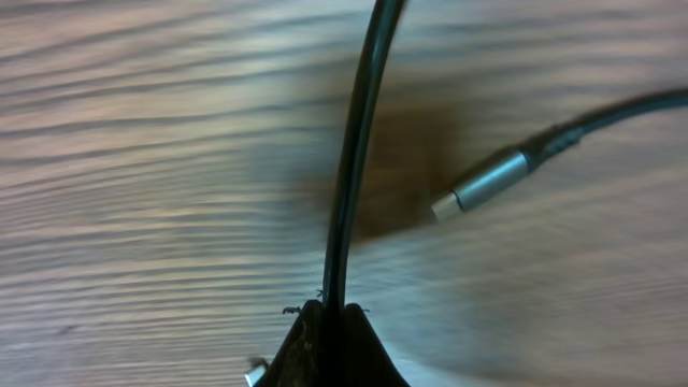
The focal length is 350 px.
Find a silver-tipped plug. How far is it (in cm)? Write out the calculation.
Pixel: (502, 170)
Opposite edges: (433, 212), (524, 156)
Size in the image = √((524 − 433)² + (212 − 156)²) = 107 px
True size ≈ 3.0 cm
Distance = focal length × true size / size in the image = 350 × 3.0 / 107 = 9.8 cm
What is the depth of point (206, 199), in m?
0.115
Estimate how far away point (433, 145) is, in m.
0.103
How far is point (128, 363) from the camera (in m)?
0.140
